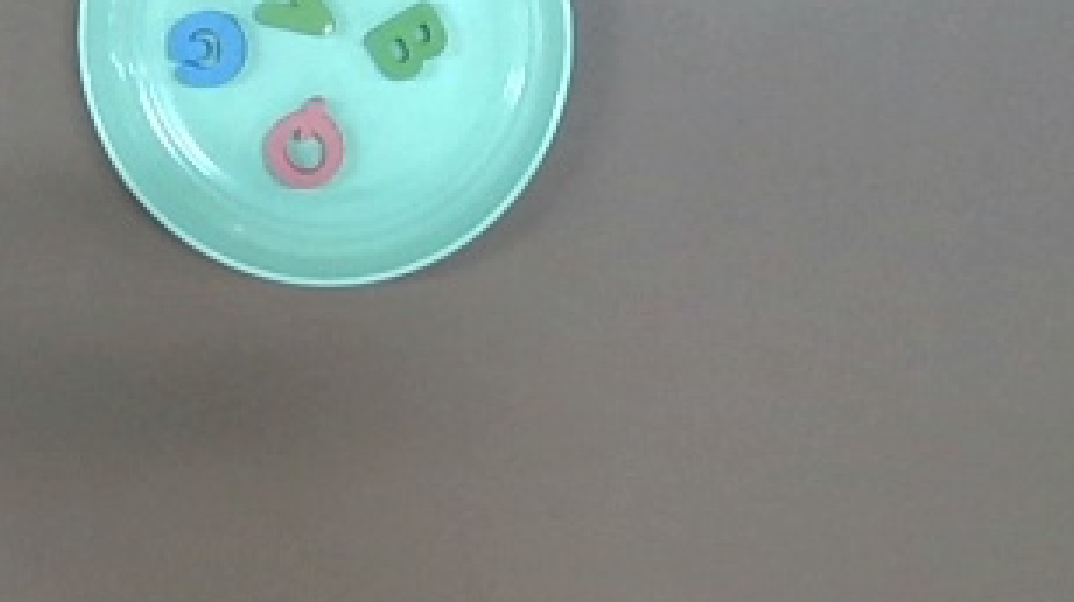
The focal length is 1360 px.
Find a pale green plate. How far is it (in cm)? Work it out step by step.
Pixel: (176, 169)
Opposite edges: (78, 38), (571, 38)
Size in the image = 571 - 78 = 493 px
Physical size ≈ 20.0 cm
Distance = focal length × physical size / size in the image = 1360 × 20.0 / 493 = 55.2 cm
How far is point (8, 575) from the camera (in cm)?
60.8
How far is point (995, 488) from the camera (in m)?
0.59
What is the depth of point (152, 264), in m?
0.58
